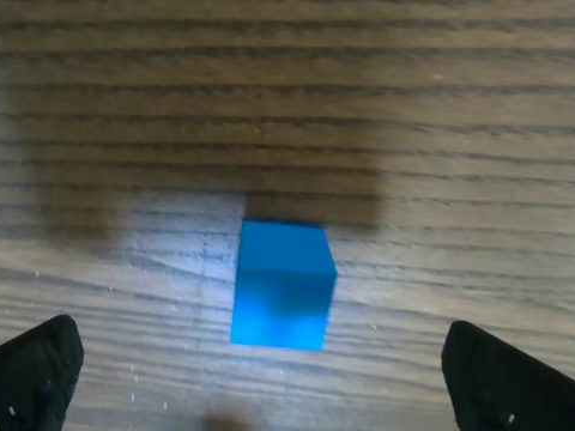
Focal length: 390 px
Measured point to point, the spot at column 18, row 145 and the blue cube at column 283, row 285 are 9 cm apart.
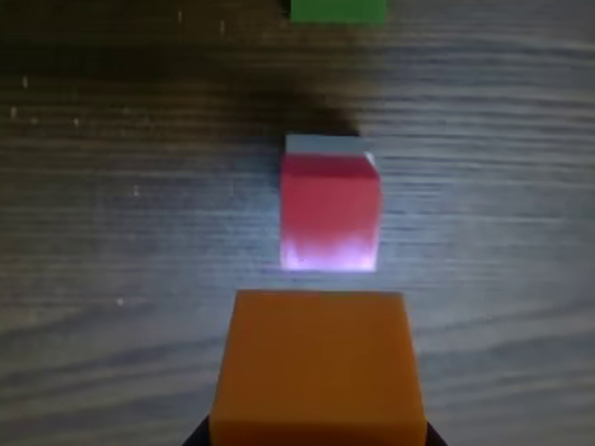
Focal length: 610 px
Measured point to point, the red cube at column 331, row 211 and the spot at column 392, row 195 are 6 cm apart.
